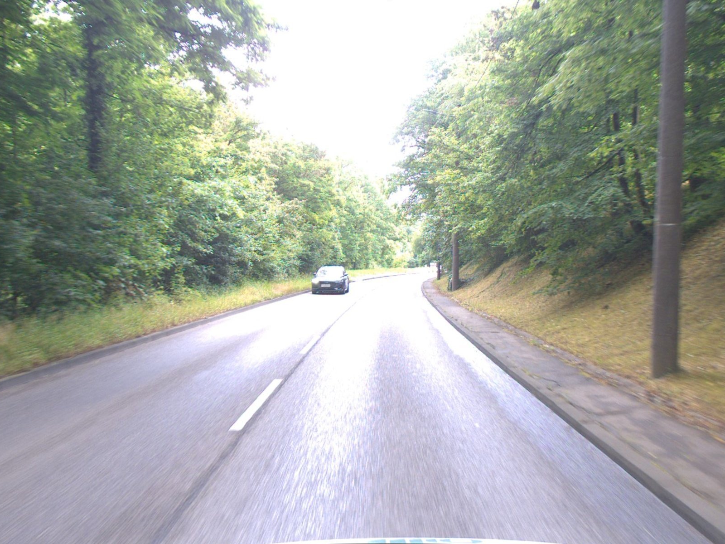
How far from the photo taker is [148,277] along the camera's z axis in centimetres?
2148

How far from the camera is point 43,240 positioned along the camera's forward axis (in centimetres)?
1313

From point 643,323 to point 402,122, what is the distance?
4036 centimetres

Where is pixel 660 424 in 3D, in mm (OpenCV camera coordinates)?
(2723, 1324, 6613)

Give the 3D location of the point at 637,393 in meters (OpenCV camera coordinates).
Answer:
(3.19, 1.34, 8.39)

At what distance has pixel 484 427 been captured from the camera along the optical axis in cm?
701

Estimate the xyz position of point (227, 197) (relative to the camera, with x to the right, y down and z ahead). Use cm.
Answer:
(-454, -239, 2476)

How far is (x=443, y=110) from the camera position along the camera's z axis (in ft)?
125

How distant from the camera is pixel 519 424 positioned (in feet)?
24.0

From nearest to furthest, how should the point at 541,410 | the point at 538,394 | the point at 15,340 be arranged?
the point at 541,410
the point at 538,394
the point at 15,340

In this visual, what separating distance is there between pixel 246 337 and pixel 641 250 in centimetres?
1025

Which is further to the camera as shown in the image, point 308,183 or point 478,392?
point 308,183

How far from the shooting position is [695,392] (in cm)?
771

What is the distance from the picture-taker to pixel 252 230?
32483 mm

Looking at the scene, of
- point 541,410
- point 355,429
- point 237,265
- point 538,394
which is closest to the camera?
point 355,429

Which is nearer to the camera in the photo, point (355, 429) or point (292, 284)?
point (355, 429)

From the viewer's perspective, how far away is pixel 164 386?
31.2 feet

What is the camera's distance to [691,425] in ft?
21.4

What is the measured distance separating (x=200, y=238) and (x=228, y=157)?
6.25 metres

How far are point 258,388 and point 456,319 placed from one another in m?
11.7

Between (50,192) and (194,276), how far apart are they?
1370 cm

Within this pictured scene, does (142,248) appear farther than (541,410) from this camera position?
Yes

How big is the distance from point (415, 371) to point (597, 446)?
186 inches
